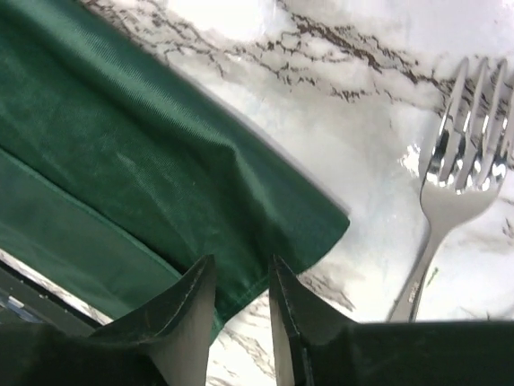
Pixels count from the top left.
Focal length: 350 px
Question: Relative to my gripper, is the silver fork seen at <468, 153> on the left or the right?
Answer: Should be right.

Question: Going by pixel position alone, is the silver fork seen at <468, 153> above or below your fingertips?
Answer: The silver fork seen at <468, 153> appears above the fingertips in the photo.

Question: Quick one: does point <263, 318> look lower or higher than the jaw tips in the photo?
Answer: In the photo, point <263, 318> appears lower than the jaw tips.

